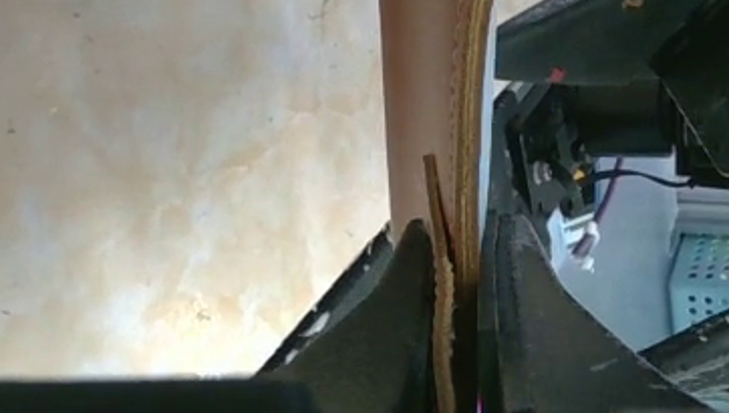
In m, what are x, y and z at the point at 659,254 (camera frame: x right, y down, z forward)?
(0.285, 0.047, 0.818)

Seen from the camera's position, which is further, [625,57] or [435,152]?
[625,57]

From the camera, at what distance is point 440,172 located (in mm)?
114

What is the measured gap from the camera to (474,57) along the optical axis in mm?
102

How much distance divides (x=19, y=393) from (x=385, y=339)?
0.06 metres

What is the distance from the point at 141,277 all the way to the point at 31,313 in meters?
0.03

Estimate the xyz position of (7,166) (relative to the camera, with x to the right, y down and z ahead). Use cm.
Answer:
(-7.9, -1.0, 20.4)

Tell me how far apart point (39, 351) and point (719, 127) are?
0.18 metres

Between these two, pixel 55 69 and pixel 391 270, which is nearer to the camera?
pixel 391 270

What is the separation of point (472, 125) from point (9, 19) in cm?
13.7

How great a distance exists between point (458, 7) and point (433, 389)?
0.04 meters

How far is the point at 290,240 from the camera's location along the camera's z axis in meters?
0.30

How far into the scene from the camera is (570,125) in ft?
1.67

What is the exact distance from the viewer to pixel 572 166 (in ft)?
1.67

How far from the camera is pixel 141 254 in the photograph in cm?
24.1

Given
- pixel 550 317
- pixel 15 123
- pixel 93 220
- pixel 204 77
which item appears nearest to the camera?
pixel 550 317

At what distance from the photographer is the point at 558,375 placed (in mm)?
83

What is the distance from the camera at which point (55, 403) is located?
0.04 meters

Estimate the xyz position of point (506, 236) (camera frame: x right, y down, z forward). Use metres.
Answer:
(0.020, 0.004, 0.123)

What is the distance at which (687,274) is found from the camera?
2.750ft

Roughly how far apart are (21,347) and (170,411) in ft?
0.60

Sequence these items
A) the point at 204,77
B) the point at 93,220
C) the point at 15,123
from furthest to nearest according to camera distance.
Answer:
1. the point at 204,77
2. the point at 93,220
3. the point at 15,123

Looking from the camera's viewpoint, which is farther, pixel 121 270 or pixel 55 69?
pixel 121 270
